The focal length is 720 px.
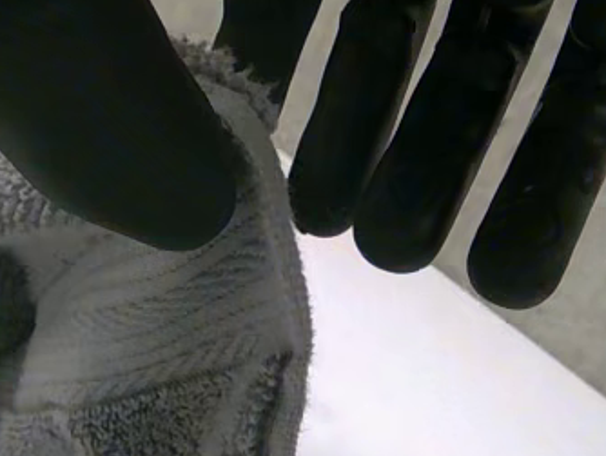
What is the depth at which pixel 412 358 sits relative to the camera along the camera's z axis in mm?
553

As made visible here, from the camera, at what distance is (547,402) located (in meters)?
0.589

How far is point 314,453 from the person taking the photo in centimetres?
41.8

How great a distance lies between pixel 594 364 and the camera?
64.7 centimetres

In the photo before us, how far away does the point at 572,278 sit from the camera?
0.654 meters

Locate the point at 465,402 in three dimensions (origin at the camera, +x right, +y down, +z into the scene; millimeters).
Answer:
(122, 132, 531)

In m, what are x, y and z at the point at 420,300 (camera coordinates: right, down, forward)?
(0.105, 0.066, 0.643)

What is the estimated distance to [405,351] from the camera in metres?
0.560

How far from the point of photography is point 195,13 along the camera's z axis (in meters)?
0.845

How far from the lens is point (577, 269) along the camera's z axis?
650 millimetres

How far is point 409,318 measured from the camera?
60.6 centimetres
